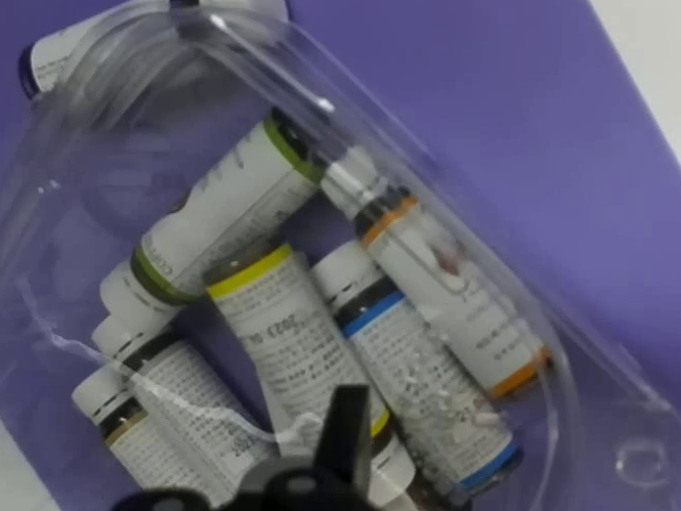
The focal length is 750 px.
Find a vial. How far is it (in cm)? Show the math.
Pixel: (411, 244)
Opposite edges: (339, 160), (528, 384)
Size in pixels = √((528 − 339)² + (384 − 160)²) = 293 px
Actual size ≈ 7.8 cm
Depth = focal length × actual size ÷ size in pixels = 750 × 7.8 ÷ 293 = 20.0 cm
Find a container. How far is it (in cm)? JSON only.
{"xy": [132, 129], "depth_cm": 22.3}
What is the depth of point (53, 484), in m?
0.290
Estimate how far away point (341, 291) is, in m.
0.208
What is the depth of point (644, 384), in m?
0.208
